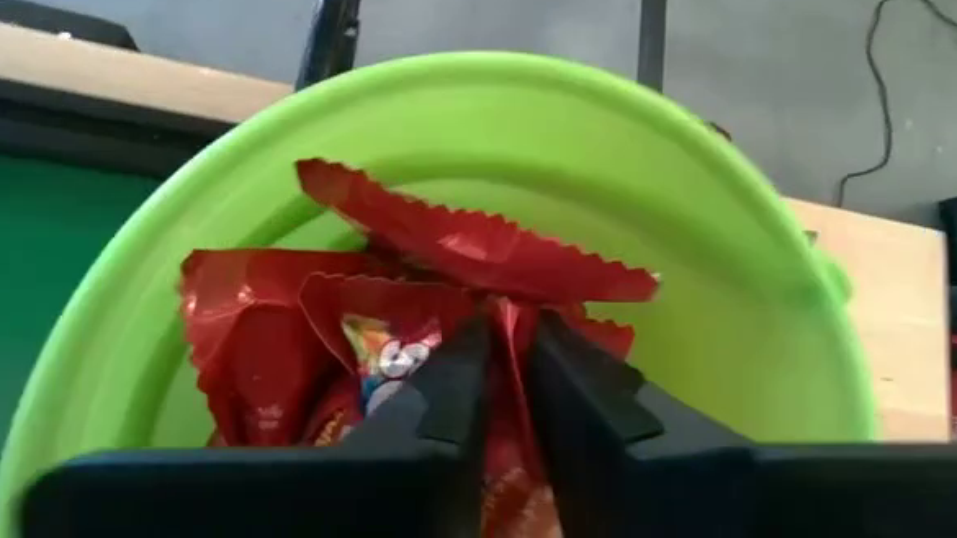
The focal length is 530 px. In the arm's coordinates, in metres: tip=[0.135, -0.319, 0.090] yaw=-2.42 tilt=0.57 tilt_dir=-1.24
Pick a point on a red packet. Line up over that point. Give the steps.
Red packet: at (475, 246)
Where the gripper would land: (429, 333)
Gap right in the picture ≈ -0.011 m, ignoring height (the point only appears right of the landing spot because of the viewpoint)
Gap up in the picture ≈ 0.016 m
Picture right, in the arm's axes = (cos(yaw), sin(yaw)) = (cos(-2.42), sin(-2.42)) = (-0.751, -0.661)
Picture up, in the arm's axes = (-sin(yaw), cos(yaw)) = (0.661, -0.751)
Move = gap right * picture right + gap up * picture up = -0.011 * (-0.751, -0.661) + 0.016 * (0.661, -0.751) = (0.019, -0.005) m
New position = tip + move = (0.135, -0.319) + (0.019, -0.005) = (0.154, -0.324) m
Length of the move = sqrt(0.019^2 + (-0.005)^2) = 0.01965 m
Lined up before moving (within 0.02 m)? 0.01965 < 0.02, so yes
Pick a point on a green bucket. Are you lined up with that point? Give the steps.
Green bucket: at (522, 136)
Where the gripper would land: (429, 333)
Gap right in the picture ≈ 0.001 m
Gap up in the picture ≈ 0.042 m
Picture right, in the arm's axes = (cos(yaw), sin(yaw)) = (cos(-2.42), sin(-2.42)) = (-0.751, -0.661)
Picture up, in the arm's axes = (-sin(yaw), cos(yaw)) = (0.661, -0.751)
Move = gap right * picture right + gap up * picture up = 0.001 * (-0.751, -0.661) + 0.042 * (0.661, -0.751) = (0.027, -0.032) m
New position = tip + move = (0.135, -0.319) + (0.027, -0.032) = (0.162, -0.351) m
Length of the move = sqrt(0.027^2 + (-0.032)^2) = 0.042 m
Lined up (within 0.02 m)? 0.042 >= 0.02, so no
